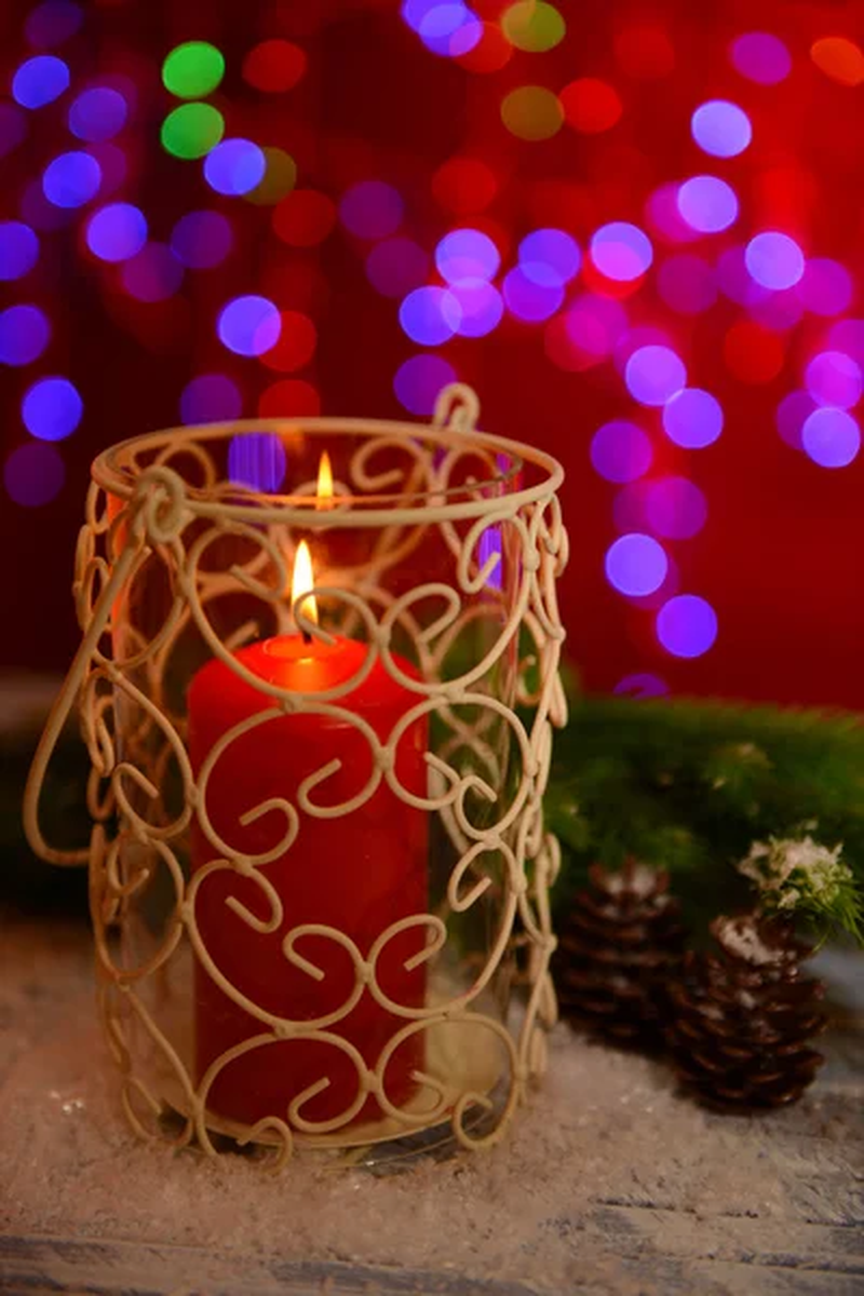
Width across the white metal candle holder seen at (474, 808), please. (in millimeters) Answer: 129 mm
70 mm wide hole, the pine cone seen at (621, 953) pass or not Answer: yes
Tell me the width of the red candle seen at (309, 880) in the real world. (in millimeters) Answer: 55 mm
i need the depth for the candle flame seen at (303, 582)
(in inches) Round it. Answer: 23 in
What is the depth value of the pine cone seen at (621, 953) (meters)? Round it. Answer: 0.67 m
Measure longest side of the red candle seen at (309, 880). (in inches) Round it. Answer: 5 in
